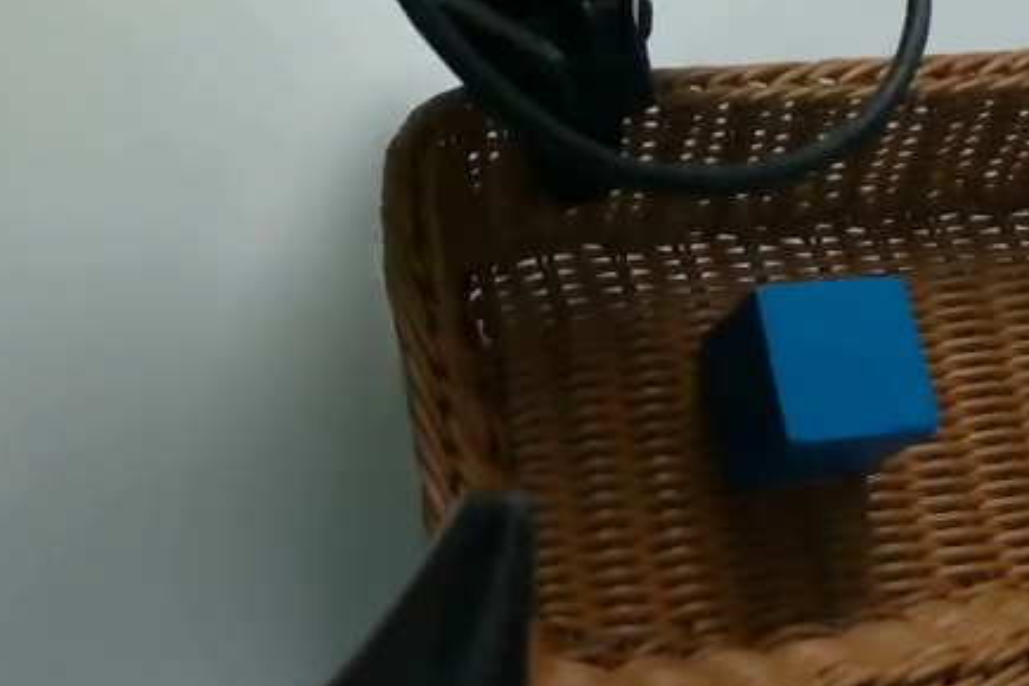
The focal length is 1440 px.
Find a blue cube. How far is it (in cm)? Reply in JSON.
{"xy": [814, 370], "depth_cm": 44.0}
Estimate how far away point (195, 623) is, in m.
0.433
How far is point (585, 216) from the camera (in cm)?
49.4
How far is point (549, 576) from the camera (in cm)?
45.4
